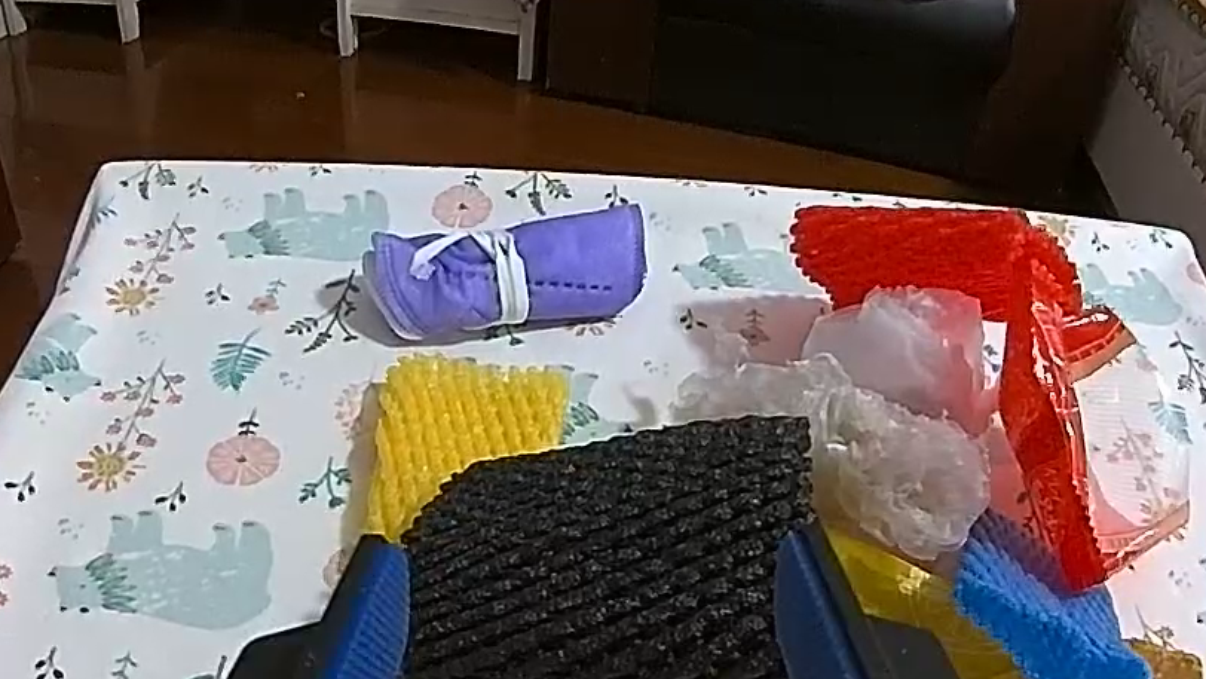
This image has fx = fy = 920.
For the plastic bag at column 896, row 474 versus the purple cloth at column 582, row 266 in the camera frame, the vertical direction is down.
Carrying the plastic bag at column 896, row 474 to the purple cloth at column 582, row 266 means a horizontal move to the left in the frame.
the plastic bag at column 896, row 474 is the destination; in depth from the camera, the purple cloth at column 582, row 266 goes closer
